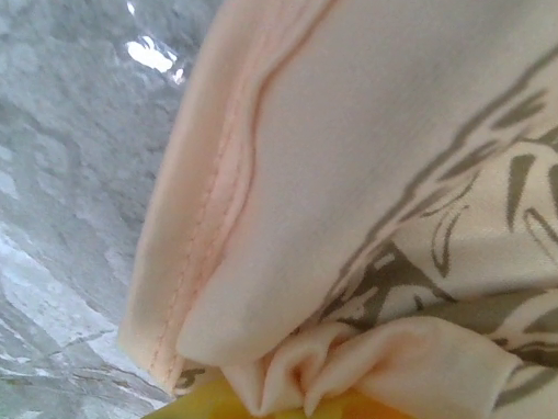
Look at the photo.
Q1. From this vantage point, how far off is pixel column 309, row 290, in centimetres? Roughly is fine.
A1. 6

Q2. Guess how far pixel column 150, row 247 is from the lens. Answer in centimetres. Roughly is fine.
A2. 7

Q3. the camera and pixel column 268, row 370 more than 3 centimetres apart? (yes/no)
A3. yes

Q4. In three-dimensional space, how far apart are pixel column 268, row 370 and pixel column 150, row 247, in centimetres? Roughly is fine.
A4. 3

